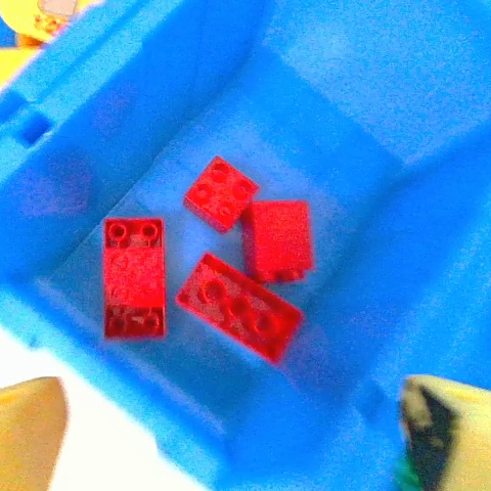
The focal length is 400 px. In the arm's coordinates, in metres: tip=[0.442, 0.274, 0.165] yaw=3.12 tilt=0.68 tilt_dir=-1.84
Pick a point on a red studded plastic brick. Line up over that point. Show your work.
Red studded plastic brick: at (219, 294)
Where the gripper would land: (183, 357)
Offset right in the image ~ 0.017 m
Offset up in the image ~ 0.034 m
Image right, in the arm's axes = (cos(yaw), sin(yaw)) = (cos(3.12), sin(3.12)) = (-1.000, 0.022)
Image up, in the arm's axes = (-sin(yaw), cos(yaw)) = (-0.022, -1.000)
Move = offset right * image right + offset up * image up = 0.017 * (-1.000, 0.022) + 0.034 * (-0.022, -1.000) = (-0.018, -0.034) m
Target = tip + move = (0.442, 0.274) + (-0.018, -0.034) = (0.424, 0.240) m
Distance to move = sqrt((-0.018)**2 + (-0.034)**2) = 0.038 m
Already lined up (within 0.02 m)? 0.038 >= 0.02, so no
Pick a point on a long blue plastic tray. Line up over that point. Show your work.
Long blue plastic tray: at (406, 117)
Where the gripper would land: (183, 357)
Offset right in the image ~ 0.124 m
Offset up in the image ~ 0.137 m
Image right, in the arm's axes = (cos(yaw), sin(yaw)) = (cos(3.12), sin(3.12)) = (-1.000, 0.022)
Image up, in the arm's axes = (-sin(yaw), cos(yaw)) = (-0.022, -1.000)
Move = offset right * image right + offset up * image up = 0.124 * (-1.000, 0.022) + 0.137 * (-0.022, -1.000) = (-0.127, -0.134) m
Target = tip + move = (0.442, 0.274) + (-0.127, -0.134) = (0.315, 0.140) m
Distance to move = sqrt((-0.127)**2 + (-0.134)**2) = 0.185 m
Already lined up (within 0.02 m)? 0.185 >= 0.02, so no
